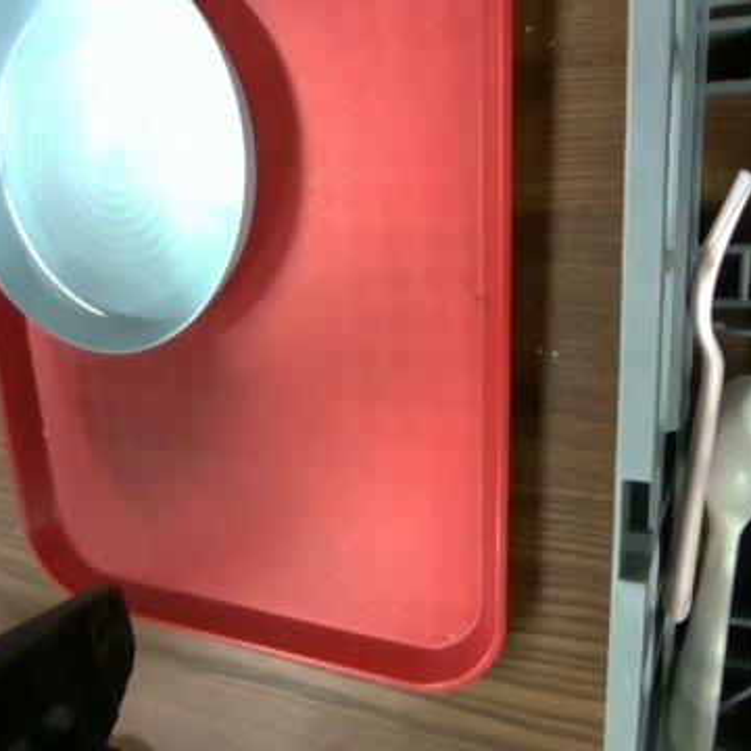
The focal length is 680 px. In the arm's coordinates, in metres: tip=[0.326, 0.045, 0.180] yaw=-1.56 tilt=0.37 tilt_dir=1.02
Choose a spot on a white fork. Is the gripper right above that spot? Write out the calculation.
White fork: at (708, 397)
Going straight down, the gripper lands at: (606, 356)
Gap right in the image ≈ 0.037 m
Gap up in the image ≈ -0.001 m
Image right, in the arm's axes = (cos(yaw), sin(yaw)) = (cos(-1.56), sin(-1.56)) = (0.011, -1.000)
Image up, in the arm's axes = (-sin(yaw), cos(yaw)) = (1.000, 0.011)
Move = gap right × image right + gap up × image up = 0.037 × (0.011, -1.000) + (-0.001) × (1.000, 0.011) = (-0.001, -0.037) m
Target = tip + move = (0.326, 0.045) + (-0.001, -0.037) = (0.325, 0.008) m
Distance to move = √((-0.001)² + (-0.037)²) = 0.037 m
Lined up (within 0.02 m)? 0.037 ≥ 0.02, so no
